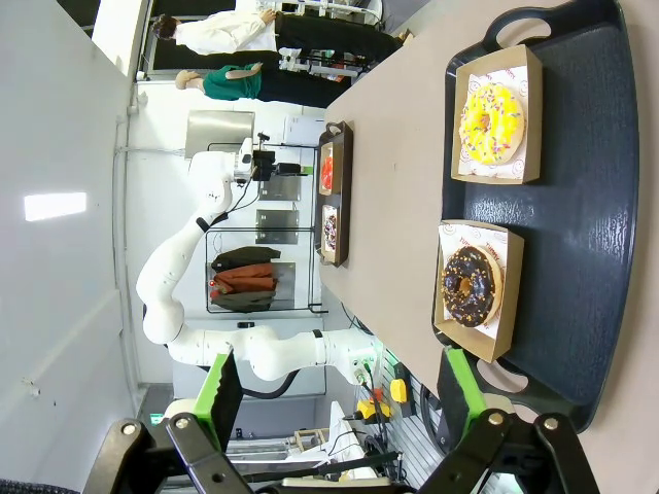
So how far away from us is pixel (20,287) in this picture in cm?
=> 187 centimetres
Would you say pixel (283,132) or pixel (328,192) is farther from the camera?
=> pixel (283,132)
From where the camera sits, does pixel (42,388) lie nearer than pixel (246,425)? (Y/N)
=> Y
